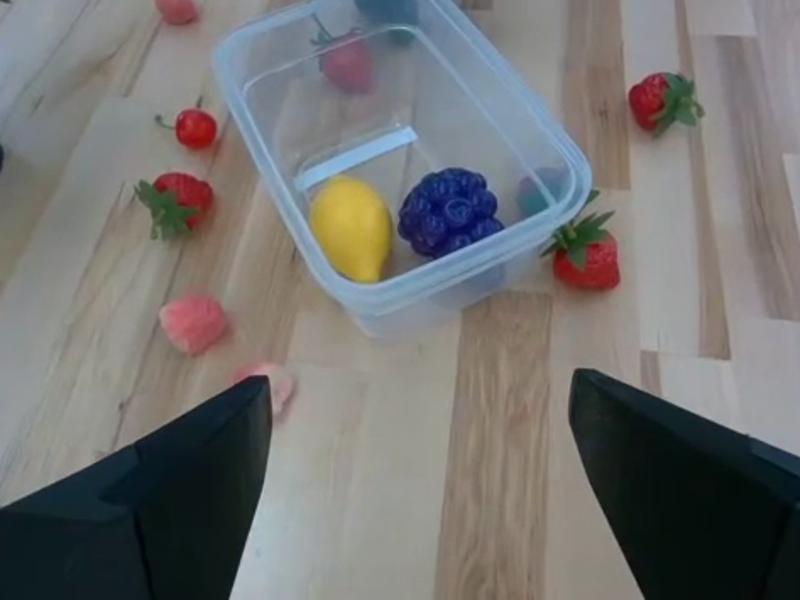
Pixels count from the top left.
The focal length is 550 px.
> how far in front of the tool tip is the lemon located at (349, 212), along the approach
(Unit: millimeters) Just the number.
179
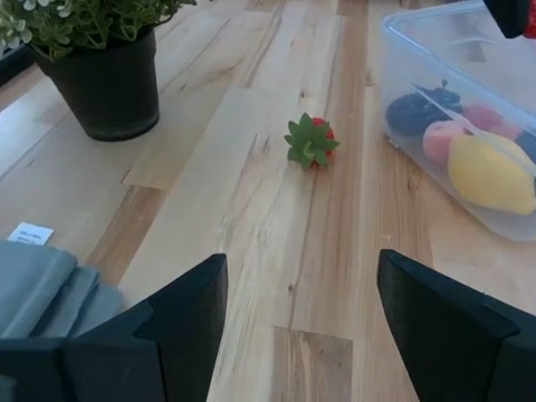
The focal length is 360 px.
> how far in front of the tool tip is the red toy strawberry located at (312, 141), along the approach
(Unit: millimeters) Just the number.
161
